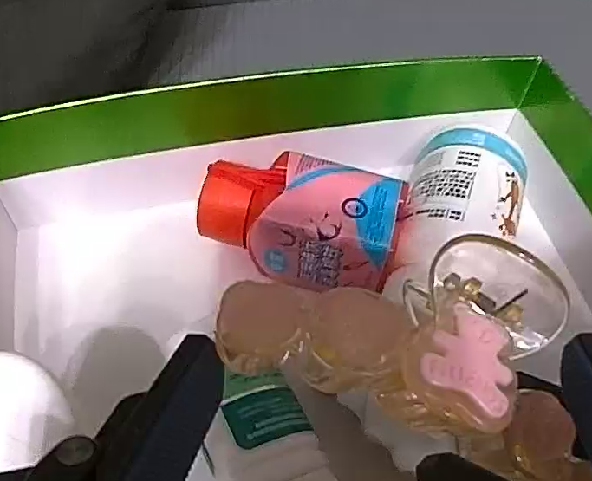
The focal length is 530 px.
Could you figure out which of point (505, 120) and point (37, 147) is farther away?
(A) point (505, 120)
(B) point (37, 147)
A
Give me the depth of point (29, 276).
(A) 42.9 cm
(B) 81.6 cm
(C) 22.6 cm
C
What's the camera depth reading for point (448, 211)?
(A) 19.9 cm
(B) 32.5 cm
A
